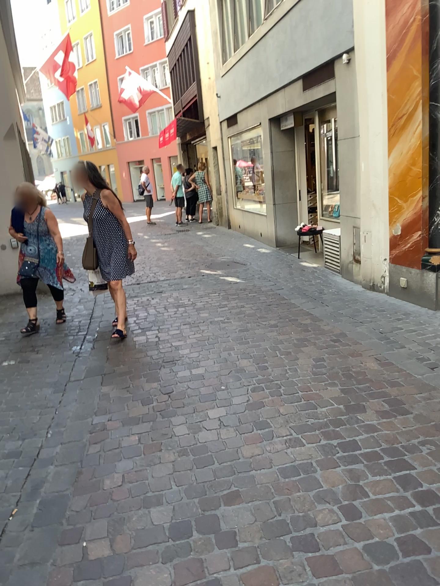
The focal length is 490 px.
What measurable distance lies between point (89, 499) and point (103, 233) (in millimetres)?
2770

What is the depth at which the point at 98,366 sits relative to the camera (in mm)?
3900

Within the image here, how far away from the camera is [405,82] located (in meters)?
4.38

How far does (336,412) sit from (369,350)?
1059 mm

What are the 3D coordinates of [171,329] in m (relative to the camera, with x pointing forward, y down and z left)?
(4.62, 0.36, 0.46)

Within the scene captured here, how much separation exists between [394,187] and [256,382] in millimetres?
2491

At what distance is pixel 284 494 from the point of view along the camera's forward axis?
2.14 meters

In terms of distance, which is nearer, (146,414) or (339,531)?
(339,531)

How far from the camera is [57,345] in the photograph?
14.7 ft

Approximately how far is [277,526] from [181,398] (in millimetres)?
1346

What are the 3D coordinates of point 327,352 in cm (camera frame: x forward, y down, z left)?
(375, 47, -82)

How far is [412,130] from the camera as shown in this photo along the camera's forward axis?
4.36m

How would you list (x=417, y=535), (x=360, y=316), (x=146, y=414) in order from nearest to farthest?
(x=417, y=535) < (x=146, y=414) < (x=360, y=316)

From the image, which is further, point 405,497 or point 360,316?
point 360,316

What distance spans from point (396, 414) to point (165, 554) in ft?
4.94

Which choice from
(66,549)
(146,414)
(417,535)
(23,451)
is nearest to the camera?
(417,535)

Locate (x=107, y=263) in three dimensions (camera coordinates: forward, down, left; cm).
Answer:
(461, -26, 107)

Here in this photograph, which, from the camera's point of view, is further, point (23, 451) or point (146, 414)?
point (146, 414)

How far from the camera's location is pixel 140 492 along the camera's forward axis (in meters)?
2.25

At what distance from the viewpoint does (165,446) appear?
262cm

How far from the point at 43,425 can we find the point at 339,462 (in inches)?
70.2

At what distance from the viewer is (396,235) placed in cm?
477

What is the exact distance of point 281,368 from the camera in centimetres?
351
